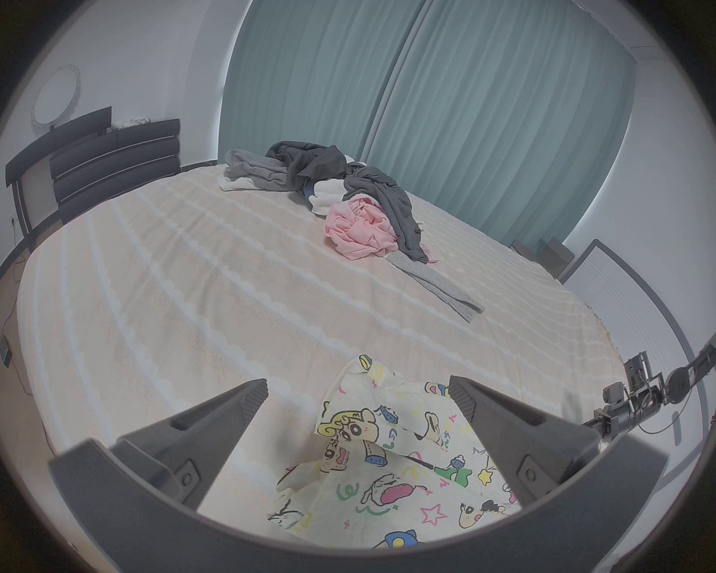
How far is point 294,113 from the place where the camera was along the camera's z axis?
3.831ft

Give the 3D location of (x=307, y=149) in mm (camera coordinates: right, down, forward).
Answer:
(-157, -432, 521)

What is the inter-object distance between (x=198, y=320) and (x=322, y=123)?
5.310 feet

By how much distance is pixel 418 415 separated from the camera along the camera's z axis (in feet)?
0.499

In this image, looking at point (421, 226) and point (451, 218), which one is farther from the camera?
point (451, 218)

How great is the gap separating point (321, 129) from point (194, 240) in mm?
1463

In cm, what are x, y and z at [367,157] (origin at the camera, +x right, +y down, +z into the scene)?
(7.1, -94.5, 125.8)

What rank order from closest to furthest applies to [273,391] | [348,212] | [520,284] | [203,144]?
[273,391] → [348,212] → [520,284] → [203,144]

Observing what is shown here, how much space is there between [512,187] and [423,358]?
4.921 ft

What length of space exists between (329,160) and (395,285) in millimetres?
335

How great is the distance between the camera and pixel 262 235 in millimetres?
332

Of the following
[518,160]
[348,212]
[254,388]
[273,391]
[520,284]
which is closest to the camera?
[254,388]

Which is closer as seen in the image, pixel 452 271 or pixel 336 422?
pixel 336 422

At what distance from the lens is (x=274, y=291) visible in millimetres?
254

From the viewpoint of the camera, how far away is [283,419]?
0.151m

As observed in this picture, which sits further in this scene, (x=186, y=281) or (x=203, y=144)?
(x=203, y=144)

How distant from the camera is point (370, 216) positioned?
15.10 inches

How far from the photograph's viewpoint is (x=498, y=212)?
1.177 m

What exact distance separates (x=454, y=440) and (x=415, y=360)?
111 millimetres

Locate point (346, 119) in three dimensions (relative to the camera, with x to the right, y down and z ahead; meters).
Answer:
(-0.081, -1.204, 1.125)

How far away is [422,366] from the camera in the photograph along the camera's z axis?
24.2cm

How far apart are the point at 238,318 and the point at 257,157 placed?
489mm

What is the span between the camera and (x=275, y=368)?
18.4cm
